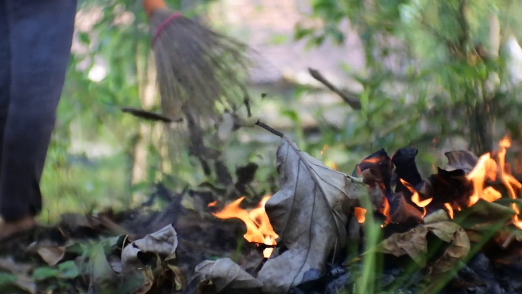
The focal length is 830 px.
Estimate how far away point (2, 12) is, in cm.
179.0
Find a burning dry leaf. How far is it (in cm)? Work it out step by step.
Location: (420, 245)
Endpoints: (377, 245), (469, 245)
Size in the image = 469 - 377 = 92 px
Real size ≈ 14.3 cm
Depth = focal length * real size / size in the image = 830 * 14.3 / 92 = 129.0 cm
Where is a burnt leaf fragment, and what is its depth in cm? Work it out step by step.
Location: (446, 187)
Endpoints: (415, 188), (472, 187)
Size in the image = sqrt((472 - 415)^2 + (188 - 187)^2) = 57 px
Real size ≈ 9.8 cm
Depth = focal length * real size / size in the image = 830 * 9.8 / 57 = 142.7 cm
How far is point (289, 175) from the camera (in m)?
1.42
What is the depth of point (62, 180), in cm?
208.2
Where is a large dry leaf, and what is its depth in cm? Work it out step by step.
Location: (304, 217)
Endpoints: (285, 292), (317, 160)
Size in the image = sqrt((317 - 285)^2 + (292 - 160)^2) = 136 px
Real size ≈ 22.5 cm
Depth = focal length * real size / size in the image = 830 * 22.5 / 136 = 137.3 cm
